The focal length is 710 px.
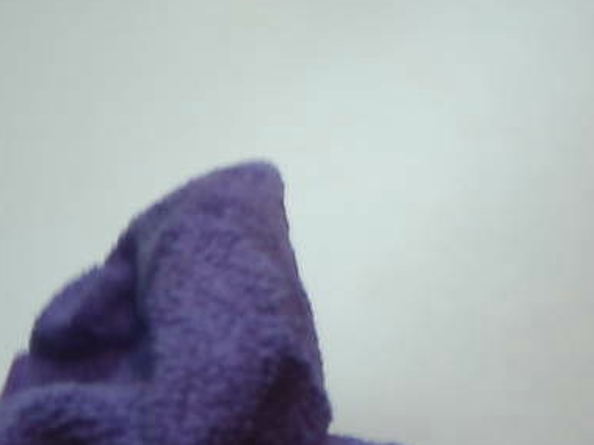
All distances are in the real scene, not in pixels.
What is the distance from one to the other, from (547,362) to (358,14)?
27.2cm

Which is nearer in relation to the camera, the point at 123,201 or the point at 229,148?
the point at 123,201

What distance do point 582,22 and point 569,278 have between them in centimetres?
23.1

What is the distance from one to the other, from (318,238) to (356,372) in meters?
0.070

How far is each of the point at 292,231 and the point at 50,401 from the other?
0.767 feet

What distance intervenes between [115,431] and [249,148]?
0.912ft

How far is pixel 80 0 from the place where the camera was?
464 mm

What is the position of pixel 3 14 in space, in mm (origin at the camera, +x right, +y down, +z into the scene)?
(-190, -135, 448)

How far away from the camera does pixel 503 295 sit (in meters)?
0.307

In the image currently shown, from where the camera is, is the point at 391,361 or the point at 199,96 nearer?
the point at 391,361

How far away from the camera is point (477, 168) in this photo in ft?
1.195

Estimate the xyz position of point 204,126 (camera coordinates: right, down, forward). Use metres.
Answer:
(-0.049, -0.052, 0.376)

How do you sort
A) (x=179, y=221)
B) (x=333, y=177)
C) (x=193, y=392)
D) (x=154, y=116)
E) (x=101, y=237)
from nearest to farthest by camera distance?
(x=193, y=392) → (x=179, y=221) → (x=101, y=237) → (x=333, y=177) → (x=154, y=116)

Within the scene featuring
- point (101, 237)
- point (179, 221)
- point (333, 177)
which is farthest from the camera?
point (333, 177)

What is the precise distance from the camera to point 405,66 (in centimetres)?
42.8

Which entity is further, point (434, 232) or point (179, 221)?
point (434, 232)

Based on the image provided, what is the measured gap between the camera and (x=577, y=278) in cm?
31.6

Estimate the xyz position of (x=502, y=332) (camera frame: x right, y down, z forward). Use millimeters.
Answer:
(81, 44, 292)

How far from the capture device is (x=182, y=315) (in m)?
0.115

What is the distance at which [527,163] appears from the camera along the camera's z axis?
36.8cm

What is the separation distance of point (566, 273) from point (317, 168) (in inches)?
4.83

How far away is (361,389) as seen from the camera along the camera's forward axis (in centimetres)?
26.9

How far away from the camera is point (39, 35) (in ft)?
1.419
